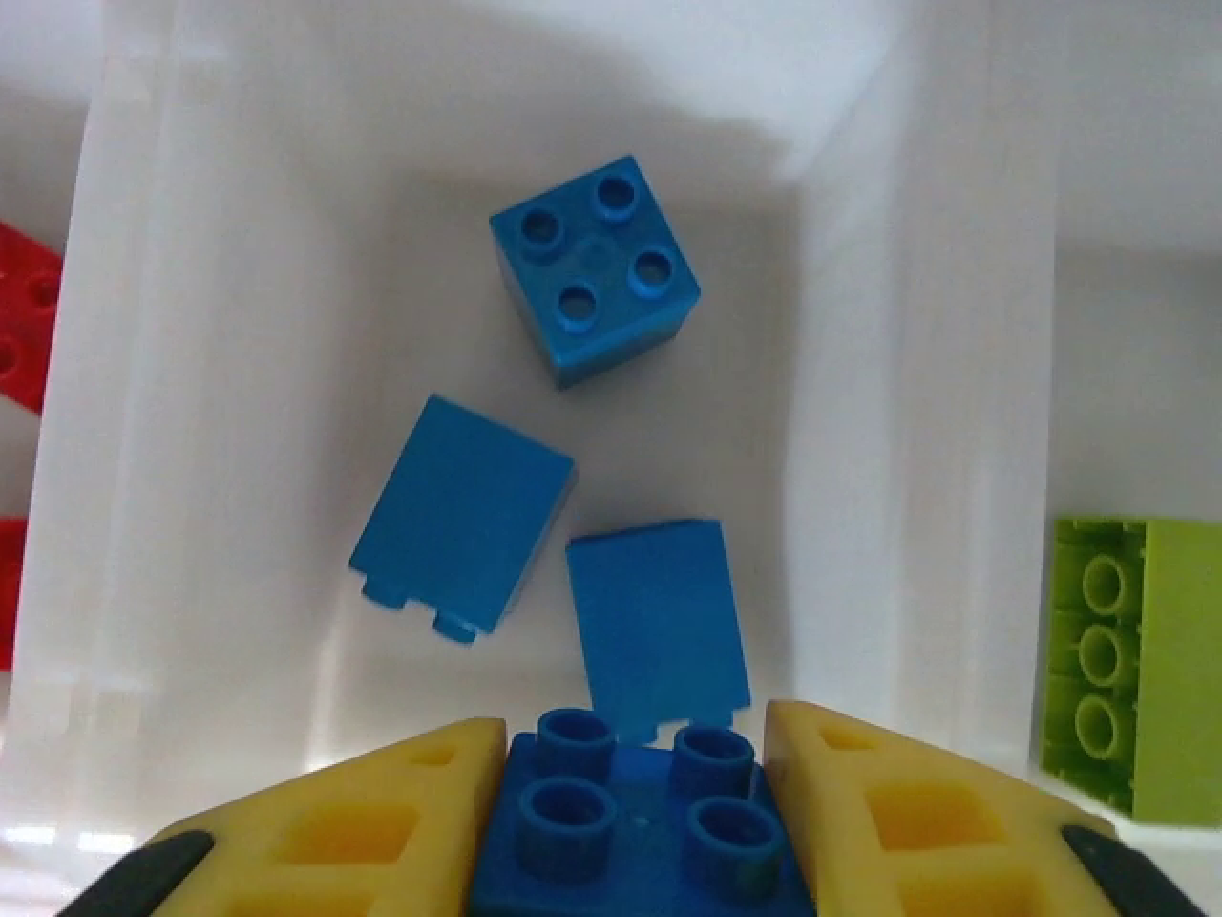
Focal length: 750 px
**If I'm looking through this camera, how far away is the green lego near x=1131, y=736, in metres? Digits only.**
0.158

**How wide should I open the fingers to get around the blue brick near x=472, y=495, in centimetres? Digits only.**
3.2

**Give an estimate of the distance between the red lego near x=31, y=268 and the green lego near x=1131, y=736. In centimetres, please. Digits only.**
25.4

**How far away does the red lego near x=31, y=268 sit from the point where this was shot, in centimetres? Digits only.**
15.8

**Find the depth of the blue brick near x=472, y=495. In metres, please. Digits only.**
0.148

